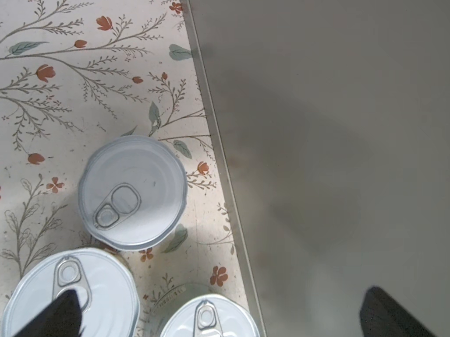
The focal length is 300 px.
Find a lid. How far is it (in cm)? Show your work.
Position in the image: (134, 186)
Edges: (86, 167), (179, 218)
Size in pixels = sqrt((179 - 86)**2 + (218 - 167)**2) = 106 px
True size ~ 7.3 cm
Distance from the camera = focal length * true size / size in pixels = 300 * 7.3 / 106 = 20.7 cm
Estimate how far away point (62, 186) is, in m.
0.25
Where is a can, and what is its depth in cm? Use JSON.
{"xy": [201, 334], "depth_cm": 19.5}
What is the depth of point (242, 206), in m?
0.27
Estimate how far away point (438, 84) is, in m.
0.10
